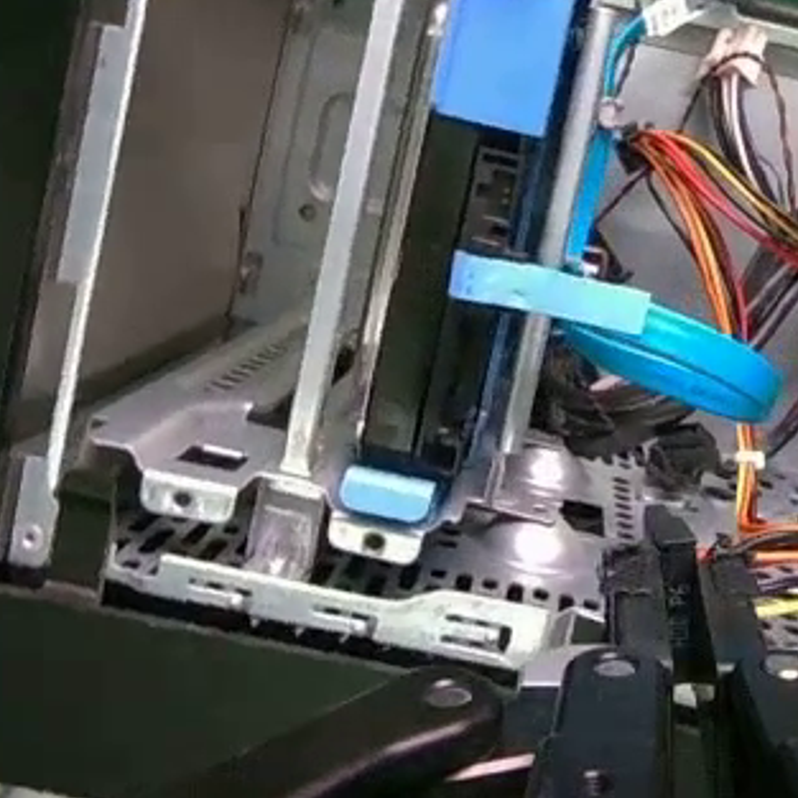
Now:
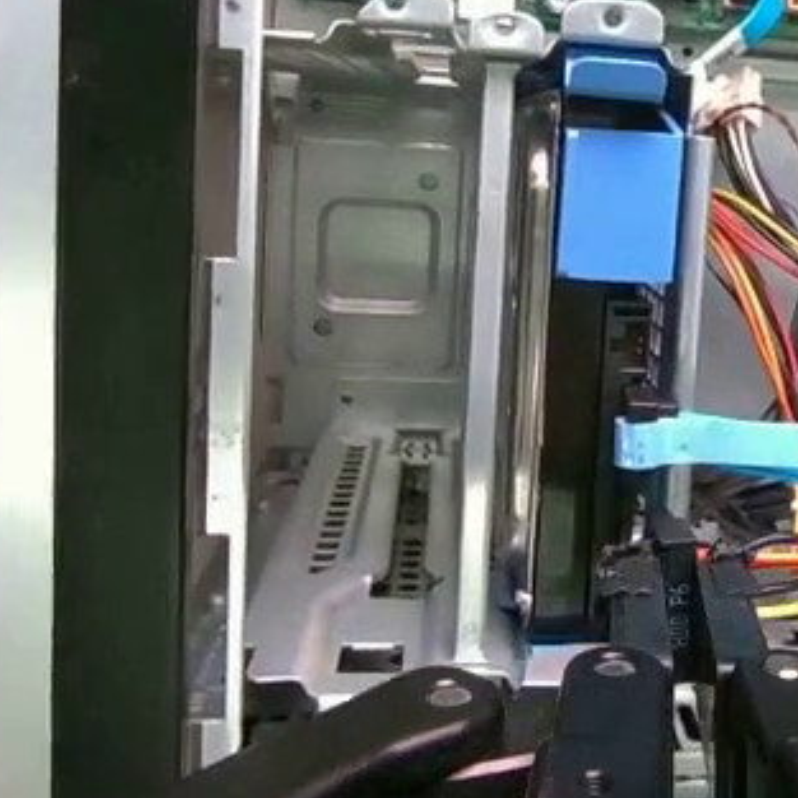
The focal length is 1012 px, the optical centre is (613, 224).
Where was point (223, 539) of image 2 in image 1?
[70, 289]
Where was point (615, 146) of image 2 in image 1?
out of view
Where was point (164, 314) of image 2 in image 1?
[44, 60]
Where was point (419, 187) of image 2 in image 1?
hidden
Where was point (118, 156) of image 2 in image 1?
out of view
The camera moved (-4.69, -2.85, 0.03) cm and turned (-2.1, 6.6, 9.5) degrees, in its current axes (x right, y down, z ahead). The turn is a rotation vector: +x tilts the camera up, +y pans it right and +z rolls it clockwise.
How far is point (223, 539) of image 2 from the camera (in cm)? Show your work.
Same point in image 1: (70, 289)
Lens distortion: small
Corrected for the turn = (70, 289) rotated by (2.1, -6.6, -9.5) degrees = (-71, 360)
Parallax in x = -71 - 223 = -294 px
Pixels from centre = -71 - 613 = -684 px
Depth = (focal length * move right - pixels from centre * move ahead) / parallax = (1012 * (-4.69) - (-684) * 0.03) / (-294) = (-4746.28 - (-20.52)) / (-294) = -4725.76 / (-294) = 16.1 cm
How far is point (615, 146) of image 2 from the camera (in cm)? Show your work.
Same point in image 1: out of view, so can't triangulate
Estimated depth ~ 17.4 cm
